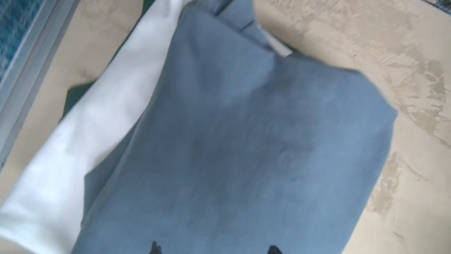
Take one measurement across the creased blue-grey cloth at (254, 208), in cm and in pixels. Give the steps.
Actual size ≈ 17.7 cm
Edge pixels: (123, 140), (340, 253)
Apparent size = √((340 − 123)² + (253 − 140)²) = 245 px
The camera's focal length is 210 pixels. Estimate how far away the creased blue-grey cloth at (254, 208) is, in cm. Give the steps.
Distance = focal length × actual size ÷ apparent size = 210 × 17.7 ÷ 245 = 15.2 cm
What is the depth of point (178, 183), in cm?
14.0
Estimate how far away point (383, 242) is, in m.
0.255
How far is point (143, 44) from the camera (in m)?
0.175
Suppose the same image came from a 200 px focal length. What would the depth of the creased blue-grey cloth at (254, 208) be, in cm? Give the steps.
Distance = focal length × actual size ÷ apparent size = 200 × 17.7 ÷ 245 = 14.4 cm
